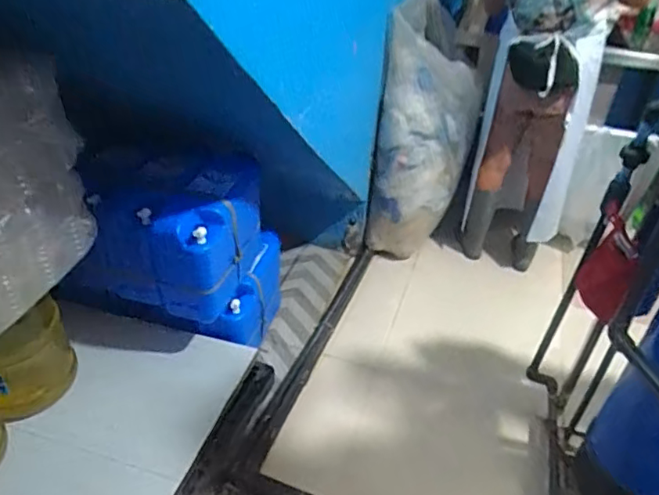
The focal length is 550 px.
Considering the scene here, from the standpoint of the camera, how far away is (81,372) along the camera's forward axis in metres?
1.65

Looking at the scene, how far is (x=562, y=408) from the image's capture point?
1.77 meters

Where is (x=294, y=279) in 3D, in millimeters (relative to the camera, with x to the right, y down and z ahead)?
(-155, 141, 2438)

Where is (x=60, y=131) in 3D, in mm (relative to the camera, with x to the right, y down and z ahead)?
(-538, -233, 1098)

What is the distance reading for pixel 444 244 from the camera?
2.54 meters

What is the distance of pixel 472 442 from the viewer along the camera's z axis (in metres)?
1.90

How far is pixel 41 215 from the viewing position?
43.72 inches

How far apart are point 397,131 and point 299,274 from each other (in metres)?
0.77

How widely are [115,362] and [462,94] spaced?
1683 millimetres

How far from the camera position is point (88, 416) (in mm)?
1543

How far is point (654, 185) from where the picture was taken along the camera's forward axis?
1.31 meters

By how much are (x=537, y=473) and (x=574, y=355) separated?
0.39 meters

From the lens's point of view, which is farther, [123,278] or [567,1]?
[567,1]

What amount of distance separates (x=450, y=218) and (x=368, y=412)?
1.06m

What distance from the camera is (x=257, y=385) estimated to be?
5.617 ft

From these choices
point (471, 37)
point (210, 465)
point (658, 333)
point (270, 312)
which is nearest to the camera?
point (658, 333)

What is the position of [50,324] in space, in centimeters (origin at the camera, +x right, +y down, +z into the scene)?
(-75.4, 20.8, 148.3)

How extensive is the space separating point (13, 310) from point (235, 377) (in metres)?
0.75

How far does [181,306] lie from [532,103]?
1485 mm

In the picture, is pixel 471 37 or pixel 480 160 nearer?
pixel 480 160

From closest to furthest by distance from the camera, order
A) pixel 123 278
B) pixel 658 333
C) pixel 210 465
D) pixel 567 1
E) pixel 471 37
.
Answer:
pixel 658 333
pixel 210 465
pixel 123 278
pixel 567 1
pixel 471 37

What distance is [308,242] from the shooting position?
106.58 inches

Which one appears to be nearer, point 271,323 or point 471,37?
point 271,323
